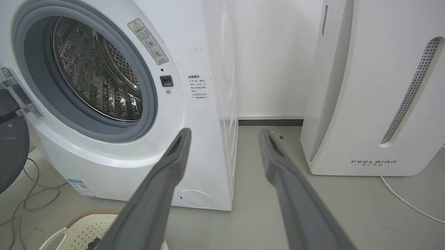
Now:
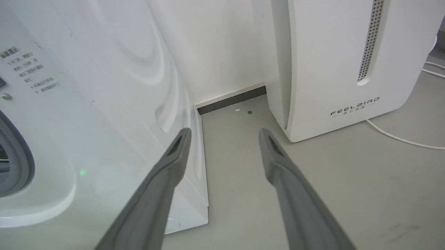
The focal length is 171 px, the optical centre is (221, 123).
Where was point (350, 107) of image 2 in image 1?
[369, 161]
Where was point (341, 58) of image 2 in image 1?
[371, 123]
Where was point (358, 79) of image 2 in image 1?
[382, 142]
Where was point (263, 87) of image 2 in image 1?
[301, 120]
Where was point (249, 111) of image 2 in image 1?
[281, 137]
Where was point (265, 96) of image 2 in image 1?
[300, 128]
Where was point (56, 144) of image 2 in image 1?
[174, 123]
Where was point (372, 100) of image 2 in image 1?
[389, 161]
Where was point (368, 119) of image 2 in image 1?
[382, 176]
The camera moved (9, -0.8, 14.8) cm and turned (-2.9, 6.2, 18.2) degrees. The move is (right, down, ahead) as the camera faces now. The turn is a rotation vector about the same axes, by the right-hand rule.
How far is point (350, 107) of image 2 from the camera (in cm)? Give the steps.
Same point in image 1: (369, 161)
Lens distortion: too large to triangulate
Depth by eye: about 48.3 cm
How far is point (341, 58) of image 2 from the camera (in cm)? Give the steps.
Same point in image 1: (371, 123)
Lens distortion: too large to triangulate
Depth by eye: about 36.8 cm
